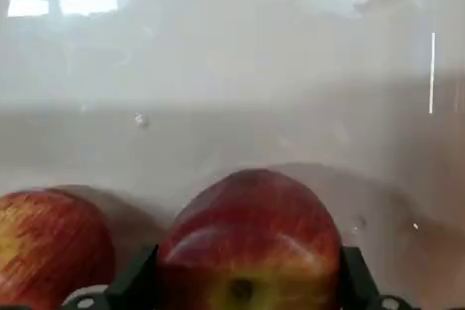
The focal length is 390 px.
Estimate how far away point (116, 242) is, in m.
0.194
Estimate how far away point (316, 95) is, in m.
0.178
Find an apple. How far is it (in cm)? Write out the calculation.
Location: (248, 254)
Opposite edges: (158, 267), (338, 267)
Size in the image = 338 - 158 = 180 px
Actual size: about 6.1 cm
Depth = focal length * actual size / size in the image = 390 * 6.1 / 180 = 13.2 cm
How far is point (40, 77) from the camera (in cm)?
17.8
